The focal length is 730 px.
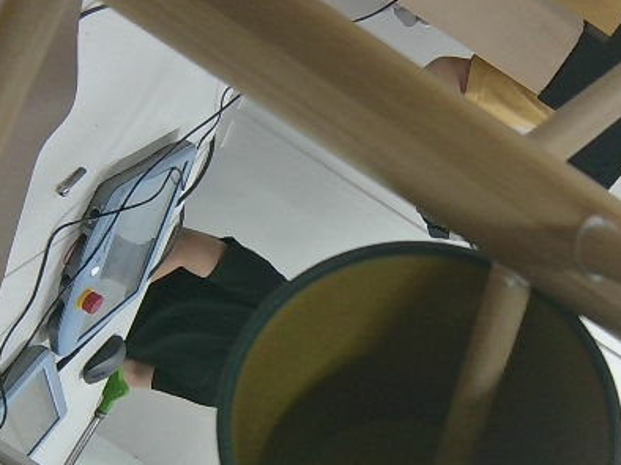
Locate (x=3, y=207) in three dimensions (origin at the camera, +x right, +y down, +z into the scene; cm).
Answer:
(-19.2, -1.5, 48.3)

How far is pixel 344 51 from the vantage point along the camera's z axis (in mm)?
142

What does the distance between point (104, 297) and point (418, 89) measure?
38.91 inches

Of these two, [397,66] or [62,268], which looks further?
[62,268]

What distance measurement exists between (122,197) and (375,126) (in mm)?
812

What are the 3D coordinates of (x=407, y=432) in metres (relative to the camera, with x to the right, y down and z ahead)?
(0.029, 0.060, 0.215)

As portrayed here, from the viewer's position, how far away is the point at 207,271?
1.74 m

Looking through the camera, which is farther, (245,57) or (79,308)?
(79,308)

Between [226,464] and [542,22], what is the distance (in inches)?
35.42

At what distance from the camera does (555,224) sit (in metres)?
0.14

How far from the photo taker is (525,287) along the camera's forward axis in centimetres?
15.4

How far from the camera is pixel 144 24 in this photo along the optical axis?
0.15 meters

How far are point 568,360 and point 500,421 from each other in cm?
4.0

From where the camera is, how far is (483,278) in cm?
16.7

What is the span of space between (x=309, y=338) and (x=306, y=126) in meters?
0.06

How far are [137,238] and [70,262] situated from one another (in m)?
0.13

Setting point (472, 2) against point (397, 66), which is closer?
point (397, 66)

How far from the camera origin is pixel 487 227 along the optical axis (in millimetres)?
146

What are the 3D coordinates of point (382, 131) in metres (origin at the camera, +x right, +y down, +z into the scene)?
(0.014, -0.019, 0.143)

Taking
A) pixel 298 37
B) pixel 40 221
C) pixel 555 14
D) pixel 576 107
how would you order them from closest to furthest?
pixel 298 37 < pixel 576 107 < pixel 40 221 < pixel 555 14

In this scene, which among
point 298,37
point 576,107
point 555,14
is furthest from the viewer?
point 555,14

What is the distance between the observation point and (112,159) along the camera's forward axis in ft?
2.97

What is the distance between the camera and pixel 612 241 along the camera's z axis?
0.13 meters
